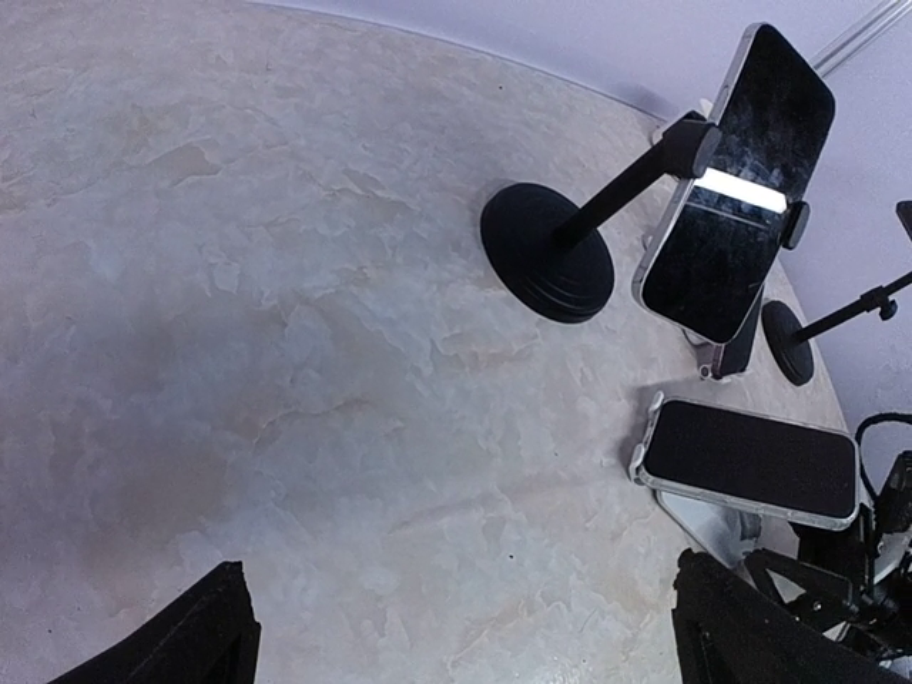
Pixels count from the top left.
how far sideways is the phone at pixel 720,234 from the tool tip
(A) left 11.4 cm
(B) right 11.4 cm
B
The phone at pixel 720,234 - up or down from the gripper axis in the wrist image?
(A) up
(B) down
A
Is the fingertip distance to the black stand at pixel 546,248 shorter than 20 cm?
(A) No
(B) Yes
A
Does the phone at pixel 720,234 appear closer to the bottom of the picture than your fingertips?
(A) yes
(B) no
B
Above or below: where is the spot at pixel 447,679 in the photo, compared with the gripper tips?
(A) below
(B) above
A
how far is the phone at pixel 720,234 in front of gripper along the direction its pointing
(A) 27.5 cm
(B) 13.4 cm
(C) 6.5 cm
B
